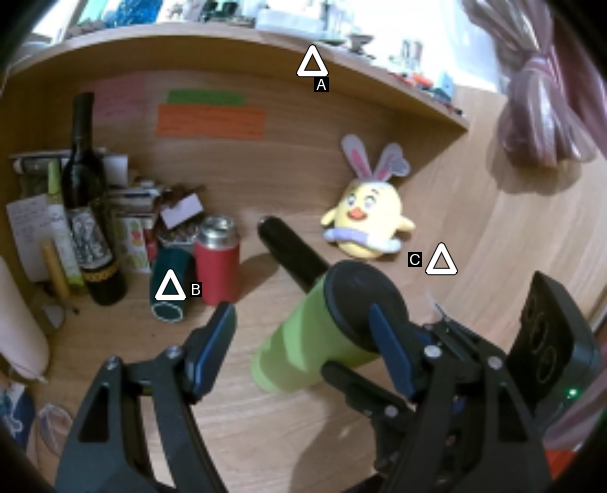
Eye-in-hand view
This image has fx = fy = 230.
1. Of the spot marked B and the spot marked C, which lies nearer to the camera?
spot marked B
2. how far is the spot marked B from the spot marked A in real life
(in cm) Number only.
32.4
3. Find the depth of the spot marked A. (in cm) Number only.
20.4
